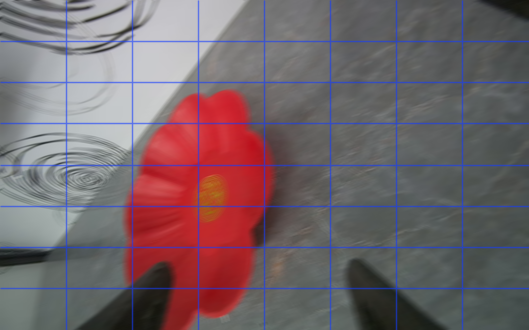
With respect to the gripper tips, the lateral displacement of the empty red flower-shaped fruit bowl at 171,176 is 13.8 centimetres left.
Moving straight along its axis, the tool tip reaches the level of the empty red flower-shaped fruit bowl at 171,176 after 20.0 centimetres.
